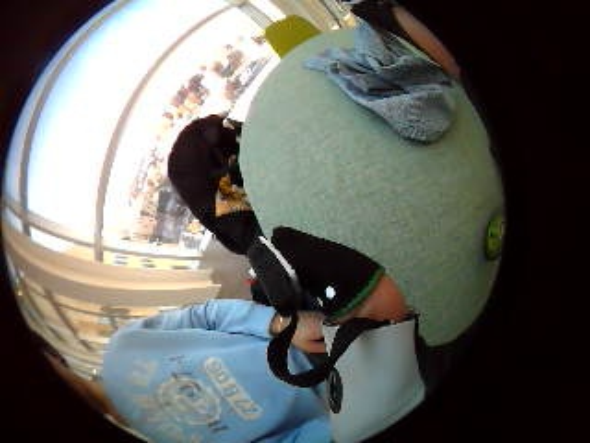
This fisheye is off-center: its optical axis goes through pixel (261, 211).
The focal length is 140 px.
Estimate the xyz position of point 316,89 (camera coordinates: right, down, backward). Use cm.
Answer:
(12.3, -27.7, -24.5)

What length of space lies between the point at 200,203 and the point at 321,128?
0.52 m

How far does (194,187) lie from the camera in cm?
57.0

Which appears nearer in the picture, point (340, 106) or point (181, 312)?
point (340, 106)

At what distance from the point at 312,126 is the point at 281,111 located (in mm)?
118

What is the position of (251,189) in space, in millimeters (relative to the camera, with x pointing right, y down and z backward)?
(-21, -48, -298)

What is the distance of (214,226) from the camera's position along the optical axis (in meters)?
0.57

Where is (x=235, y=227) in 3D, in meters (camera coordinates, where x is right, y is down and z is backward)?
(-0.101, 0.061, -0.536)

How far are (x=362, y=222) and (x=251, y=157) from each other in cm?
26.8

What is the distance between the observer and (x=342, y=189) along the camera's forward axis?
17.7 cm

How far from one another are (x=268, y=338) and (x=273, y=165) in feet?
1.17

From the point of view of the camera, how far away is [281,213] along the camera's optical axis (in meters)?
0.23

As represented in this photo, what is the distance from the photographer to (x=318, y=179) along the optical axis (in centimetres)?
20.4

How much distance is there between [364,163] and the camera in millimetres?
162

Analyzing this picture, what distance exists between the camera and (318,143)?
0.713ft

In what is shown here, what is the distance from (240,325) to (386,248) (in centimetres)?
31.9

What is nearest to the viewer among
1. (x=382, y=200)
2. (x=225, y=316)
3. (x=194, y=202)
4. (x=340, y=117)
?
(x=382, y=200)

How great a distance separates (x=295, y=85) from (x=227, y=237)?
1.879 feet

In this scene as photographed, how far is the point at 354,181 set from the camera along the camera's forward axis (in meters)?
0.17

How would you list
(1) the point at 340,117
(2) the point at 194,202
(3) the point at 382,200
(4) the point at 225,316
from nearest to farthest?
(3) the point at 382,200, (1) the point at 340,117, (4) the point at 225,316, (2) the point at 194,202

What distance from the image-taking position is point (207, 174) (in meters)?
0.59

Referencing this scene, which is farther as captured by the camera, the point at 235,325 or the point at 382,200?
the point at 235,325

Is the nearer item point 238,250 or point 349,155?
point 349,155
